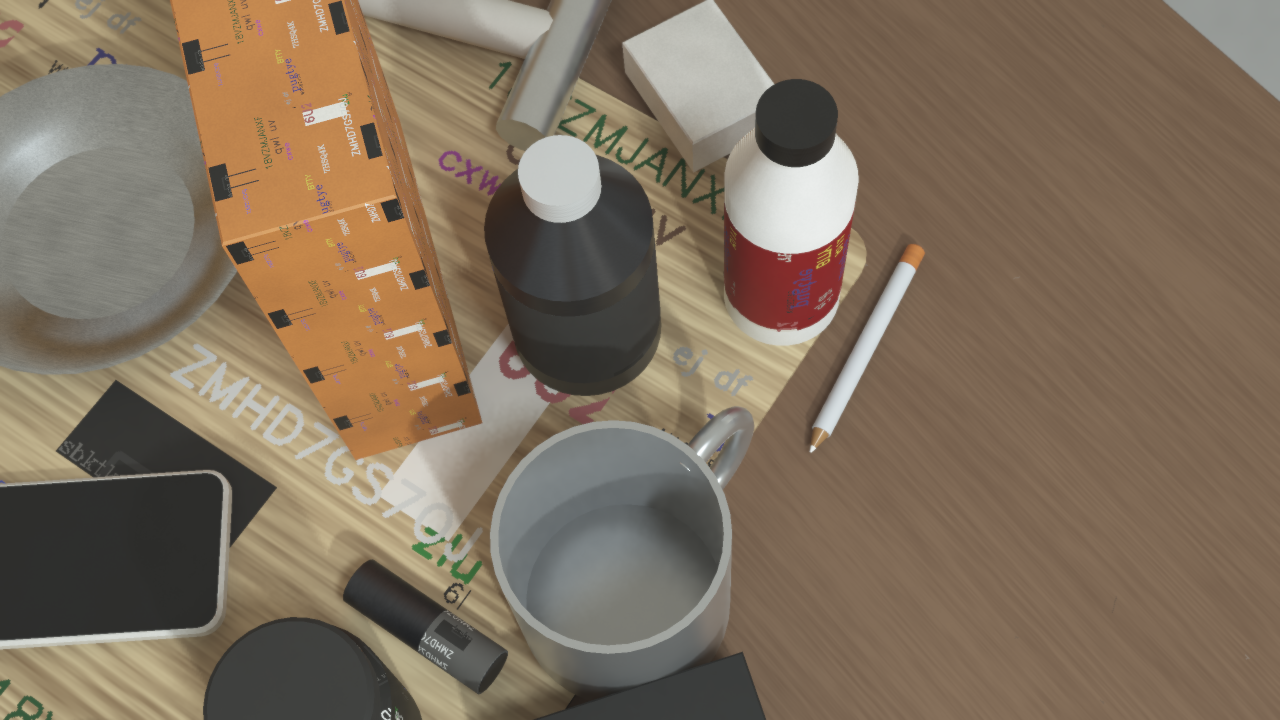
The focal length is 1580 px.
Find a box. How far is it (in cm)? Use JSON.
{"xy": [697, 81], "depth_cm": 72.9}
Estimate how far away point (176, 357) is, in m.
0.71
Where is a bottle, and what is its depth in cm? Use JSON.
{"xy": [788, 216], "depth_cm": 60.1}
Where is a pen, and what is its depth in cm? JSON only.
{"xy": [866, 345], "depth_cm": 69.5}
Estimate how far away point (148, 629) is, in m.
0.66
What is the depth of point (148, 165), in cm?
75.1
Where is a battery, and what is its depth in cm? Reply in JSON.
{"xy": [425, 626], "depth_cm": 63.9}
